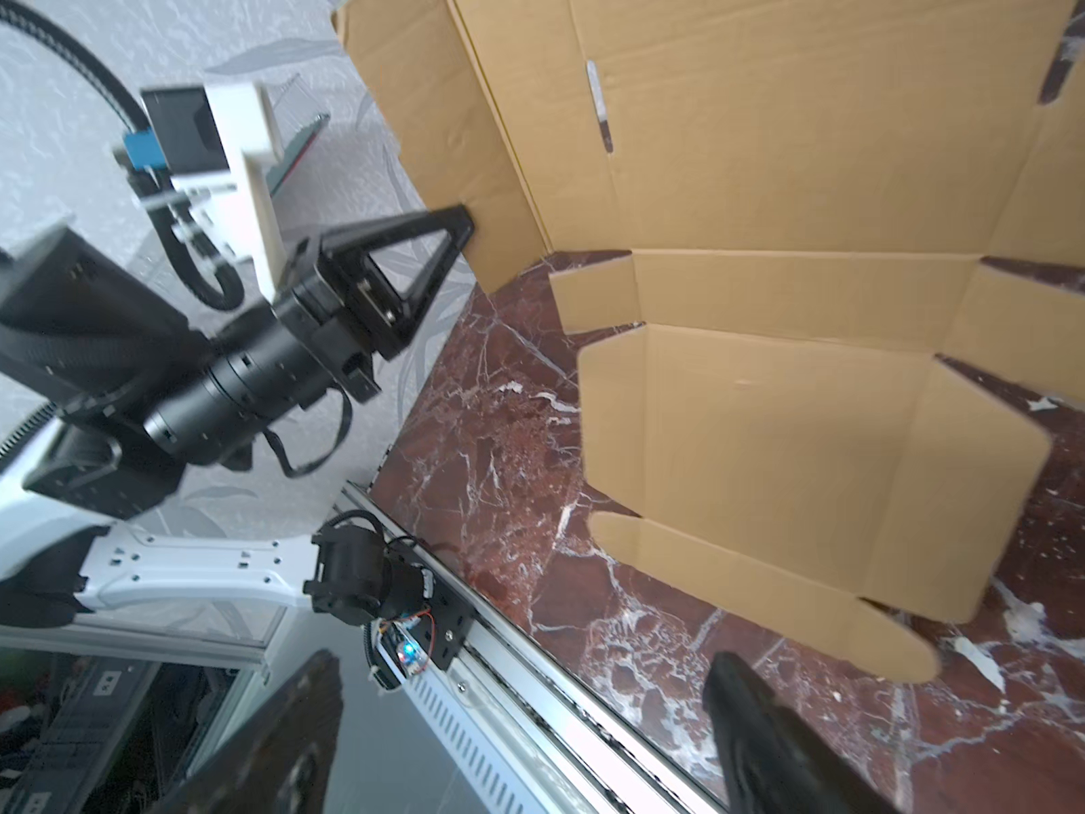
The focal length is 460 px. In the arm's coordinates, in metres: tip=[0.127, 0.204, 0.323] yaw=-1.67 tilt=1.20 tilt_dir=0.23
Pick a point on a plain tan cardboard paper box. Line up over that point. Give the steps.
Plain tan cardboard paper box: at (839, 145)
Where the gripper would land: (827, 722)
Offset right in the picture: about 0.105 m
Offset up in the picture: about 0.154 m
Picture right, in the arm's axes = (cos(yaw), sin(yaw)) = (cos(-1.67), sin(-1.67)) = (-0.099, -0.995)
Picture up, in the arm's axes = (-sin(yaw), cos(yaw)) = (0.995, -0.099)
Move = offset right * picture right + offset up * picture up = 0.105 * (-0.099, -0.995) + 0.154 * (0.995, -0.099) = (0.143, -0.120) m
Target = tip + move = (0.127, 0.204) + (0.143, -0.120) = (0.270, 0.084) m
Length of the move = sqrt(0.143^2 + (-0.120)^2) = 0.187 m
Already lined up (within 0.02 m)? 0.187 >= 0.02, so no
